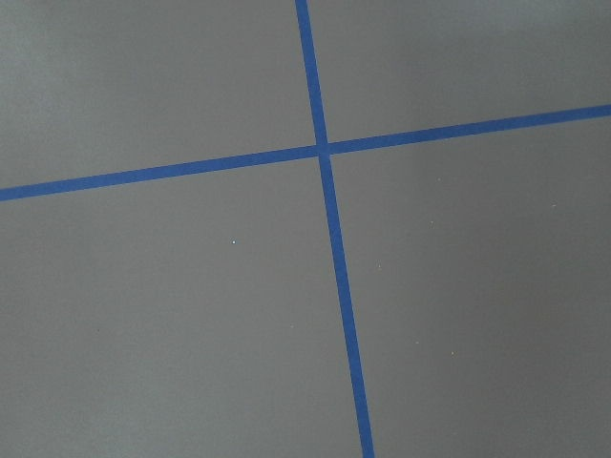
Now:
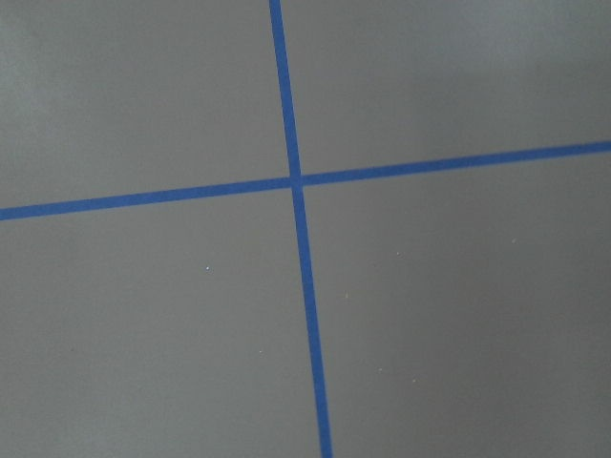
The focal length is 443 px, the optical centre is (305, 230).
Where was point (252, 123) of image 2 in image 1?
[275, 89]
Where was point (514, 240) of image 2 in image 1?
[552, 205]
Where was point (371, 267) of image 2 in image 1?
[404, 237]
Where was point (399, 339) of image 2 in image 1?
[435, 310]
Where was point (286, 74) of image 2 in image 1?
[309, 37]
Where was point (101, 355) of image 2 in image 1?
[128, 335]
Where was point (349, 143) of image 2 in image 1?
[378, 107]
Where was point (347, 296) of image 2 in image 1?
[379, 267]
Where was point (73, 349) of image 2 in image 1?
[98, 330]
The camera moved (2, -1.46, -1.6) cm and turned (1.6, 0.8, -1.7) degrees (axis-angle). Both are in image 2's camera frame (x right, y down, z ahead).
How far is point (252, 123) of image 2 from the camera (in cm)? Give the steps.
Same point in image 1: (275, 89)
Lens distortion: small
Corrected for the turn = (275, 89) rotated by (-1.6, -0.8, 1.7) degrees = (273, 101)
Parallax in y = 101 − 123 = -22 px
Pixels from centre = 101 − 230 = -129 px
Depth = (focal length × move down − pixels from centre × move ahead) ÷ parallax = (443 × (-1.46) − (-129) × (-1.6)) ÷ (-22) = (-646.78 − 206.4) ÷ (-22) = -853.18 ÷ (-22) = 38.8 cm
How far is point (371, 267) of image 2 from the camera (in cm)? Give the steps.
Same point in image 1: (404, 237)
Lens distortion: small
Corrected for the turn = (404, 237) rotated by (-1.6, -0.8, 1.7) degrees = (397, 252)
Parallax in x = 397 − 371 = 26 px
Pixels from centre = 397 − 305 = 92 px
Depth = (focal length × move right − pixels from centre × move ahead) ÷ parallax = (443 × 2 − 92 × (-1.6)) ÷ 26 = (886 − (-147.2)) ÷ 26 = 1033.2 ÷ 26 = 39.7 cm
